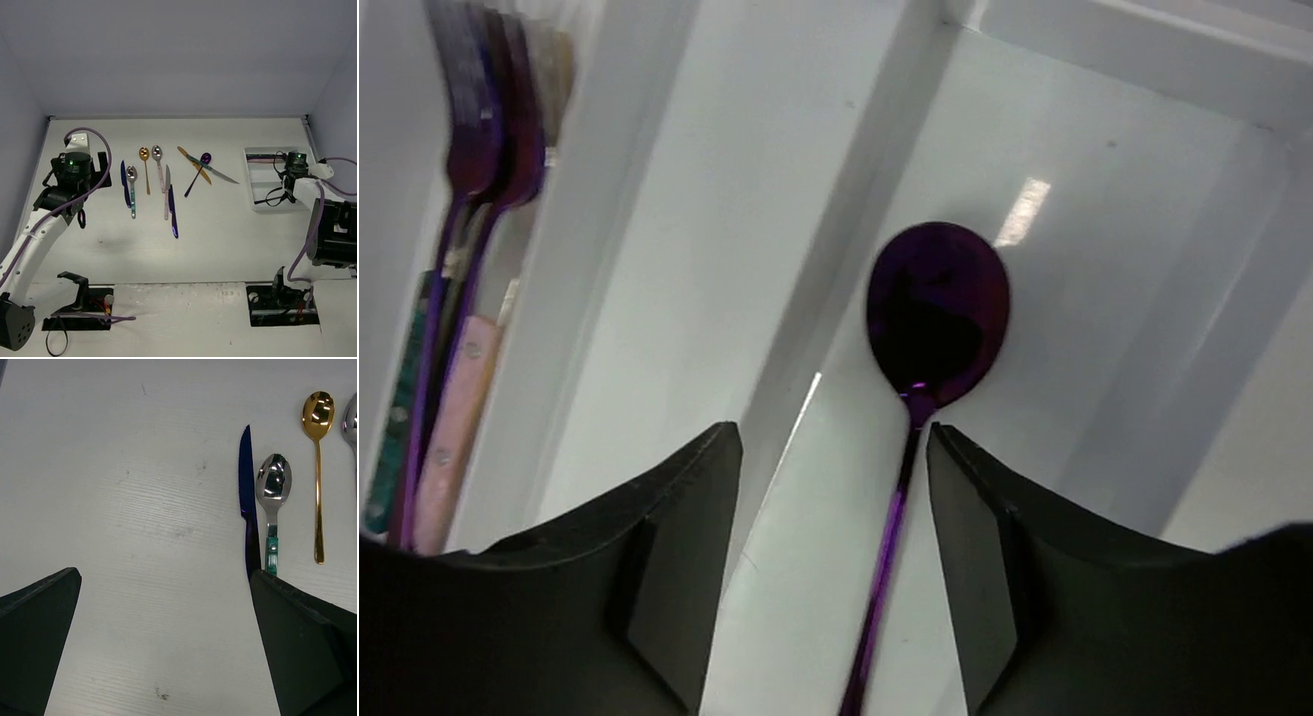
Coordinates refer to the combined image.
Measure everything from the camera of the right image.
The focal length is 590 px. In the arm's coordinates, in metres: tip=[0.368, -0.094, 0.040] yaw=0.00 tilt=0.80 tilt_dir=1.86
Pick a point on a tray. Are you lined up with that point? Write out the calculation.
Tray: pixel (852, 269)
Spot straight below the gripper: (862, 413)
Offset right in the picture ≈ -0.003 m
Offset up in the picture ≈ 0.044 m
Picture right, in the arm's axes = (cos(yaw), sin(yaw)) = (cos(0.00), sin(0.00)) = (1.000, 0.000)
Picture up, in the arm's axes = (-sin(yaw), cos(yaw)) = (0.000, 1.000)
Move = offset right · picture right + offset up · picture up = -0.003 · (1.000, 0.000) + 0.044 · (0.000, 1.000) = (-0.003, 0.044) m
Goal = tip + move = (0.368, -0.094) + (-0.003, 0.044) = (0.365, -0.050) m
Distance to move = √((-0.003)² + 0.044²) = 0.044 m
Lined up (within 0.02 m)? 0.044 ≥ 0.02, so no
